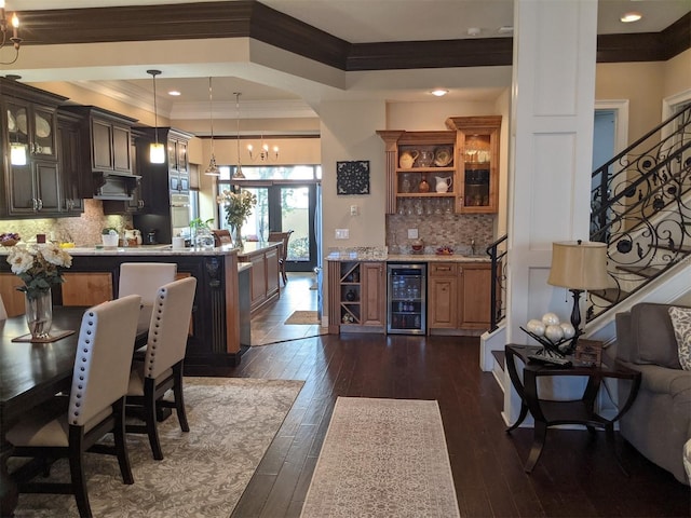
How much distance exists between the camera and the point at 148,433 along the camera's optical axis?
9.98ft

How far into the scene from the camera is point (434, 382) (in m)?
4.44

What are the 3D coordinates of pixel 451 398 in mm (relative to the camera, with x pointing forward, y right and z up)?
(4062, 863, -1135)

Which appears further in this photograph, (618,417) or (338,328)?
(338,328)

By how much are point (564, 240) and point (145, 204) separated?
21.3ft

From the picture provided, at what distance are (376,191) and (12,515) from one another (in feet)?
16.3

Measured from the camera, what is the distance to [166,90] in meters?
7.55

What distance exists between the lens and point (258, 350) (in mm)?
5457

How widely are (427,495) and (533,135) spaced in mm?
2344

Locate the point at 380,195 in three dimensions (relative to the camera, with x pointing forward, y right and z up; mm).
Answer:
(6340, 444, 800)

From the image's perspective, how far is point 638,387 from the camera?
2.99 meters

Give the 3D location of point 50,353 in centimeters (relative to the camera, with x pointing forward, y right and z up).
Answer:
(264, -156, -50)

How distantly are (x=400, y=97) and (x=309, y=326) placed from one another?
10.1 feet

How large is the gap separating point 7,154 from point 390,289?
4.35m

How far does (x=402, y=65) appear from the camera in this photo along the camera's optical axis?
5645 millimetres

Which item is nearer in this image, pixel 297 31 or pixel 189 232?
pixel 297 31

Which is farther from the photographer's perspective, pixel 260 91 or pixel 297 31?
pixel 260 91

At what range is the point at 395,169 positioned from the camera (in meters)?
6.25

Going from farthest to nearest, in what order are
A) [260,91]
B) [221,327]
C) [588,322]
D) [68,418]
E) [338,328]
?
[260,91] > [338,328] > [221,327] > [588,322] > [68,418]

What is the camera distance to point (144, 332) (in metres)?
3.15

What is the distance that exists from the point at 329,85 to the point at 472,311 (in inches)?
121

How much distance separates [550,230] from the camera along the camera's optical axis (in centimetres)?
339

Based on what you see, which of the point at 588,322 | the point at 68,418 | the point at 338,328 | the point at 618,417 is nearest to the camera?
the point at 68,418
